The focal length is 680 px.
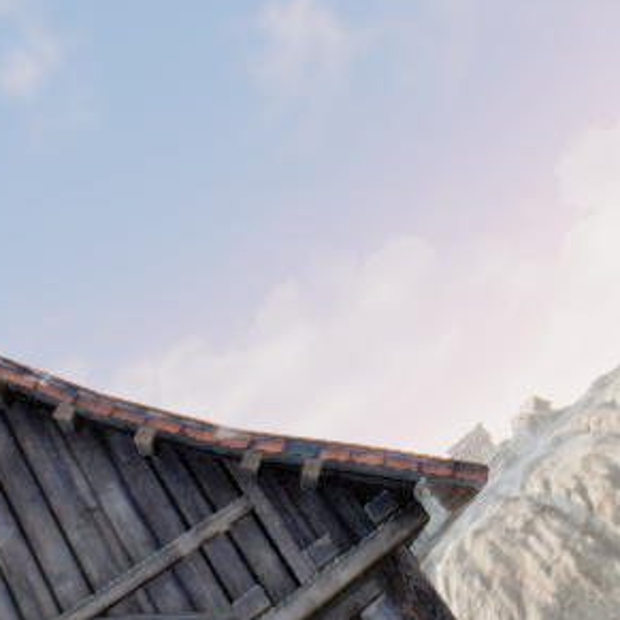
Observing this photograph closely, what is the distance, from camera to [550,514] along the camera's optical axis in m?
40.1

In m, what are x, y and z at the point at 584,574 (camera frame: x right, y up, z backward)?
(14.00, -13.17, -33.29)

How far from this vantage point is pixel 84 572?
3.73 metres

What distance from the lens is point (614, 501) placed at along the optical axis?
3591 cm

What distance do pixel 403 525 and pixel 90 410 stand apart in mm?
1790

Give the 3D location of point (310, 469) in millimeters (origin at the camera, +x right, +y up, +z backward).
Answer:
(40, -832, -3720)

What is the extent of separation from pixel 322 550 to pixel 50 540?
1376 millimetres

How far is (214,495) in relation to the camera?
3.93m

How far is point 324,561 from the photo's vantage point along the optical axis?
3.71 metres

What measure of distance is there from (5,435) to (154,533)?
1.00 metres

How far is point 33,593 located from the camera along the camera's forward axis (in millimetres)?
3678

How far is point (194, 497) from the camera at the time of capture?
3921 mm

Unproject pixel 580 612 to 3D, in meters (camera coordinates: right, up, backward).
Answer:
(12.97, -14.18, -31.43)

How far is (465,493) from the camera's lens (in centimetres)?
366

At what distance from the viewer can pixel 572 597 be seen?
32704mm

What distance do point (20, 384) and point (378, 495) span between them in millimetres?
2008

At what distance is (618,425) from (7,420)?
46.8m

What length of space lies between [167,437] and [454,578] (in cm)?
4183
